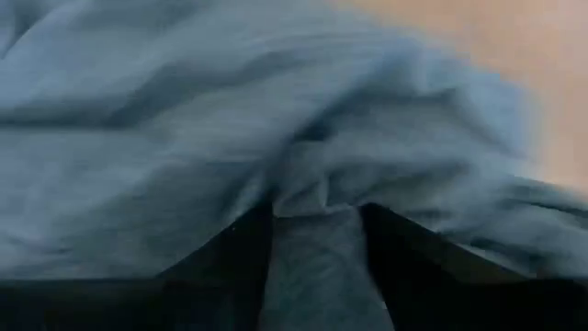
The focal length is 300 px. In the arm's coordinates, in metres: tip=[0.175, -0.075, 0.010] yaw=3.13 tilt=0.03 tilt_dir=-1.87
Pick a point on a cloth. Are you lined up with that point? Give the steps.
Cloth: at (312, 199)
Where the gripper would land: (319, 216)
Error right in the image ≈ -0.003 m
Error up in the image ≈ 0.009 m
Image right, in the arm's axes = (cos(yaw), sin(yaw)) = (cos(3.13), sin(3.13)) = (-1.000, 0.012)
Image up, in the arm's axes = (-sin(yaw), cos(yaw)) = (-0.012, -1.000)
Move = error right * image right + error up * image up = -0.003 * (-1.000, 0.012) + 0.009 * (-0.012, -1.000) = (0.003, -0.009) m
Goal = tip + move = (0.175, -0.075) + (0.003, -0.009) = (0.178, -0.084) m
Distance to move = sqrt(0.003^2 + (-0.009)^2) = 0.009 m
Lined up (within 0.02 m)? 0.009 < 0.02, so yes
